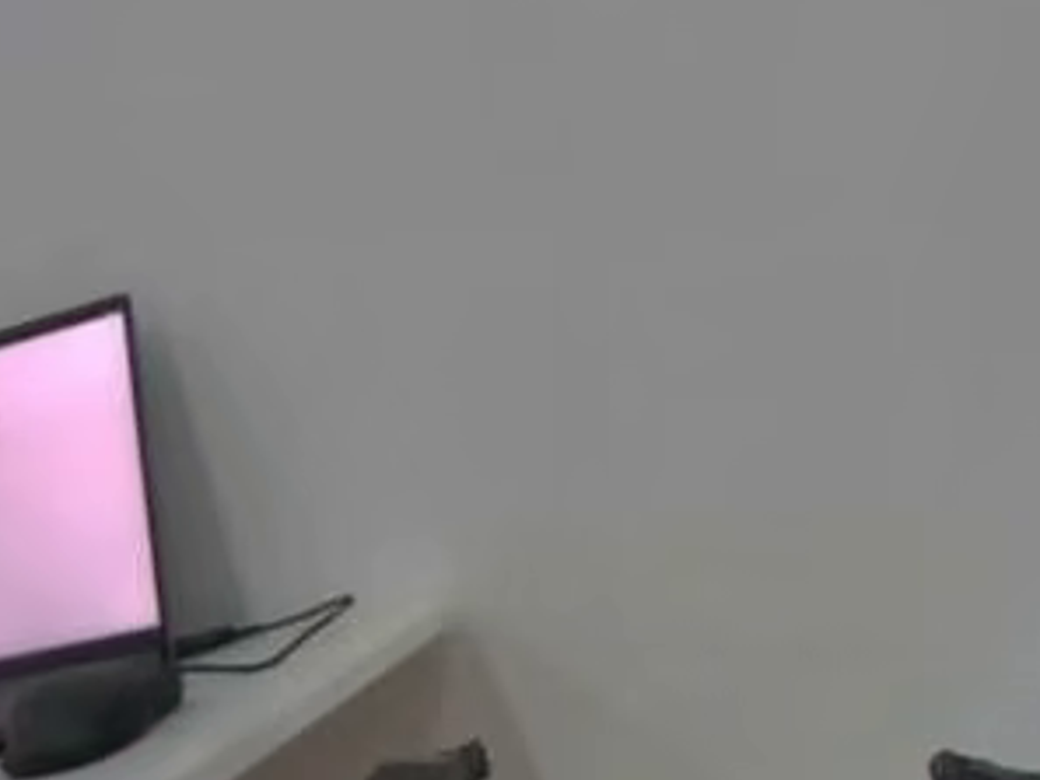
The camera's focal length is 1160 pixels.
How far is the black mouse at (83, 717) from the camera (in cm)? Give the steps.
Actual size ≈ 8.8 cm
Opposite edges: (4, 739), (180, 691)
Apparent size = √((180 - 4)² + (739 - 691)²) = 182 px
Distance from the camera = focal length × actual size / apparent size = 1160 × 8.8 / 182 = 56.1 cm
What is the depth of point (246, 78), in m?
0.754
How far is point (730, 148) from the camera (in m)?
0.690
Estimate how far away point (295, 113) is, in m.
0.750
